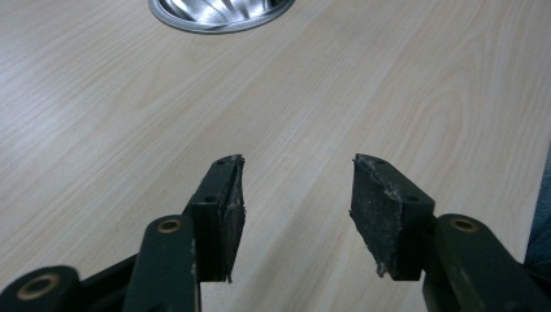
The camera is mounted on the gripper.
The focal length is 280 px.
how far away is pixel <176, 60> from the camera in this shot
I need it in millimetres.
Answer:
229 mm.
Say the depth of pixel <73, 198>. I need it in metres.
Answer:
I'd say 0.164 m.
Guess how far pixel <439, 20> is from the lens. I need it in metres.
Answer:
It's about 0.256 m away.
